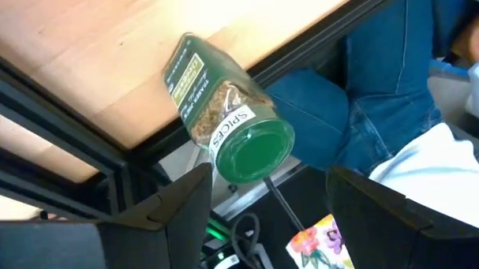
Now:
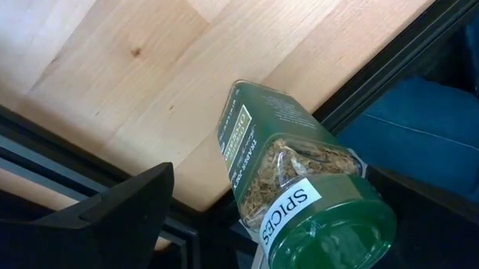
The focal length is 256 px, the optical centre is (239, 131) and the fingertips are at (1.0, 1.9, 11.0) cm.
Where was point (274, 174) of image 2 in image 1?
[221, 104]
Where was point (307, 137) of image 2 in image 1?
[245, 82]
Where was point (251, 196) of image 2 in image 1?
[201, 121]
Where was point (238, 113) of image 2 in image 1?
[190, 60]
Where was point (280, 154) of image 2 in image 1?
[228, 90]
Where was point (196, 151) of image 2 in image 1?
[136, 90]
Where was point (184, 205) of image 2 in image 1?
[114, 140]
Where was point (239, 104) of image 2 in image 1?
[190, 52]
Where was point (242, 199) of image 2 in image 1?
[193, 124]
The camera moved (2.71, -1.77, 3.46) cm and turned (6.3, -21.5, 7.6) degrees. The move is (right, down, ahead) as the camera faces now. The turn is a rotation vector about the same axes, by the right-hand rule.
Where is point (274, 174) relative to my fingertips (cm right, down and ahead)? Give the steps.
Same point in image 1: (221, 104)
Lens distortion: small
Without the rotation = (221, 104) rotated by (-6.3, 21.5, -7.6) degrees = (318, 128)
Parallax in y = 128 − 174 = -46 px
Pixels from centre = 128 − 131 = -3 px
Depth = (focal length × move down − pixels from centre × move ahead) ÷ parallax = (256 × (-1.77) − (-3) × 3.46) ÷ (-46) = (-453.12 − (-10.38)) ÷ (-46) = -442.74 ÷ (-46) = 9.6 cm
Right of the camera = (x − centre x) × depth ÷ focal length = (274 − 239) × 9.6 ÷ 256 = 1.3 cm
Down from the camera = (y − centre y) × depth ÷ focal length = (174 − 131) × 9.6 ÷ 256 = 1.6 cm
Offset = (right, down, depth) − fingertips = (1.3, 1.6, 9.6) − (1.0, 1.9, 11.0) = (0.3, -0.3, -1.4) cm
Would the fingertips close on that exact spot? yes
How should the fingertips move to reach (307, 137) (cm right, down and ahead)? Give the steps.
Same point in image 1: (245, 82)
Lens distortion: small
Without the rotation = (245, 82) rotated by (-6.3, 21.5, -7.6) degrees = (340, 101)
Parallax in y = 101 − 137 = -36 px
Pixels from centre = 101 − 131 = -30 px
Depth = (focal length × move down − pixels from centre × move ahead) ÷ parallax = (256 × (-1.77) − (-30) × 3.46) ÷ (-36) = (-453.12 − (-103.8)) ÷ (-36) = -349.32 ÷ (-36) = 9.7 cm
Right of the camera = (x − centre x) × depth ÷ focal length = (307 − 239) × 9.7 ÷ 256 = 2.6 cm
Down from the camera = (y − centre y) × depth ÷ focal length = (137 − 131) × 9.7 ÷ 256 = 0.2 cm
Offset = (right, down, depth) − fingertips = (2.6, 0.2, 9.7) − (1.0, 1.9, 11.0) = (1.6, -1.7, -1.3) cm
Would the fingertips close on that exact spot? no
